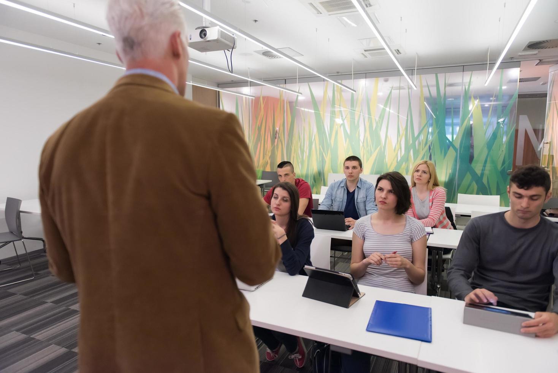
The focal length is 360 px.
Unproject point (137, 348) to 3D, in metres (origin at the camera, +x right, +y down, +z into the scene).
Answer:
(-0.28, 0.32, 0.72)

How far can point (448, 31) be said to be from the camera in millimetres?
5191

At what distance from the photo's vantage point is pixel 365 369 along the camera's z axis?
1933mm

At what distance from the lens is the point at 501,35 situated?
536 centimetres

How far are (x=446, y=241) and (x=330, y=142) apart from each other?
17.8 ft

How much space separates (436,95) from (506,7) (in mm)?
3001

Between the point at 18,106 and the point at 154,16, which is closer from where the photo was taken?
the point at 154,16

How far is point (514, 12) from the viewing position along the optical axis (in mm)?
4496

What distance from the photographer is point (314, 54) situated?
6633 mm

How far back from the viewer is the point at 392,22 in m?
4.91

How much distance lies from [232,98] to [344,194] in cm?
616

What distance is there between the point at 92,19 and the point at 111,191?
5473 millimetres

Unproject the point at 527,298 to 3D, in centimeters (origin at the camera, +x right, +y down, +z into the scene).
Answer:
(132, 60, 192)

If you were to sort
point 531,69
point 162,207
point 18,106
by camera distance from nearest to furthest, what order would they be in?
point 162,207, point 18,106, point 531,69

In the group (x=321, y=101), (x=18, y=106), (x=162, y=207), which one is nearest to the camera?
(x=162, y=207)

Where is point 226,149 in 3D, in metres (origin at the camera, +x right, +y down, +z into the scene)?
(-0.10, -0.07, 0.69)

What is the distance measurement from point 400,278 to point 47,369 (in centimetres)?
259

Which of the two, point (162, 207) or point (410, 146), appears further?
point (410, 146)

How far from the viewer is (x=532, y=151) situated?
6.64 meters

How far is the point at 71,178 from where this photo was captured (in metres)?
0.74

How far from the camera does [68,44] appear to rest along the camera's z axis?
6.17 metres

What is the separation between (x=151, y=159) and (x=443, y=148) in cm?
754
